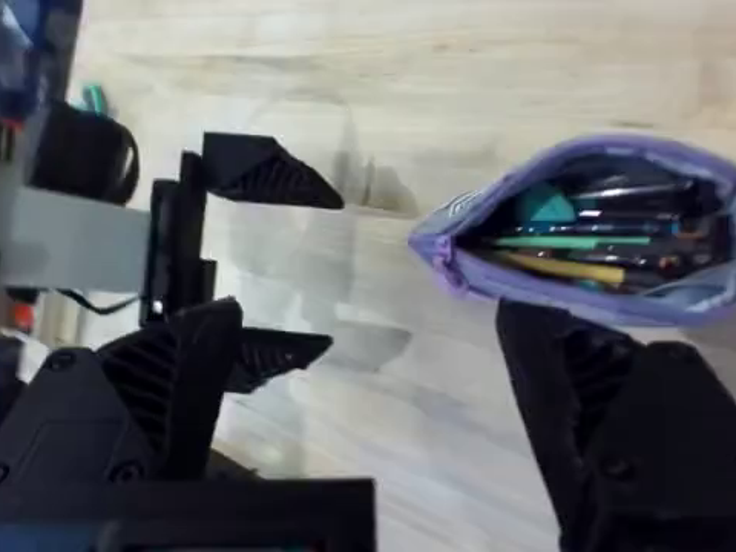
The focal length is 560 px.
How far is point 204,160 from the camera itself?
1.264ft

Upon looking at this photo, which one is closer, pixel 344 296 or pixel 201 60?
pixel 344 296

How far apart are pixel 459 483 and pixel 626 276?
0.210 metres

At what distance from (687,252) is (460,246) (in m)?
0.142

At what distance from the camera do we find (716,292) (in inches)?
11.46

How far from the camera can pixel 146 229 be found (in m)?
0.371

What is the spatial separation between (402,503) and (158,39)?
624 millimetres

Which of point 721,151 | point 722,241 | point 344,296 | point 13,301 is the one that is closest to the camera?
point 722,241

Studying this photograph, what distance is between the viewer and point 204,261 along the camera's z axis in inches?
16.32

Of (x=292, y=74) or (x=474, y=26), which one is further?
(x=292, y=74)

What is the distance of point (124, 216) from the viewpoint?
1.175ft

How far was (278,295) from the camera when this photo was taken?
57.1 cm

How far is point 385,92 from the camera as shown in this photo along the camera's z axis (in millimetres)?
507

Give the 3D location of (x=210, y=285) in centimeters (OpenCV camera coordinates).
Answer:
(-12.0, 0.8, 42.7)

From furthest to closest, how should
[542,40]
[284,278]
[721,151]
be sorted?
[284,278]
[542,40]
[721,151]

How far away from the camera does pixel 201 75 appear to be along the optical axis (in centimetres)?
65.8

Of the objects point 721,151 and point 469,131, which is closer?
point 721,151

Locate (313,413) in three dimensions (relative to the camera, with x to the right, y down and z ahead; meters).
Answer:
(-0.052, 0.131, 0.538)

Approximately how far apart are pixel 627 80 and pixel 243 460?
496 millimetres

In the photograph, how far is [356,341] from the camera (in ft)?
1.681

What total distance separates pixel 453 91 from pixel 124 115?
1.596 ft

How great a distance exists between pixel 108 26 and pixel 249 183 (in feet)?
1.849

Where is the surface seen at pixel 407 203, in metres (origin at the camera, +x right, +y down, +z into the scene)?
(0.034, -0.064, 0.487)
